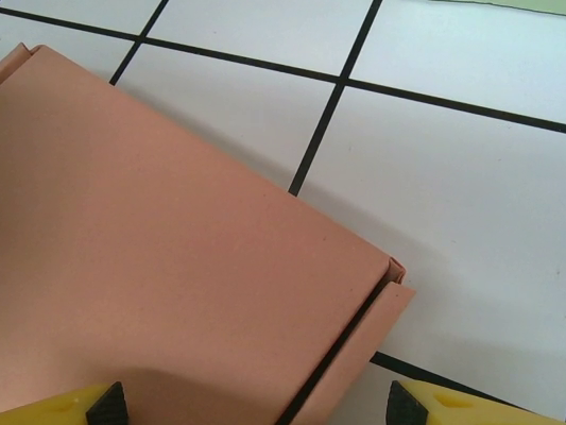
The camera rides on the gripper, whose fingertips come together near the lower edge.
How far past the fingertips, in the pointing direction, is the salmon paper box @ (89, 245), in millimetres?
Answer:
33 millimetres from the fingertips.
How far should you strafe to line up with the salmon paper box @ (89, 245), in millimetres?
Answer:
44 millimetres to the left, roughly.
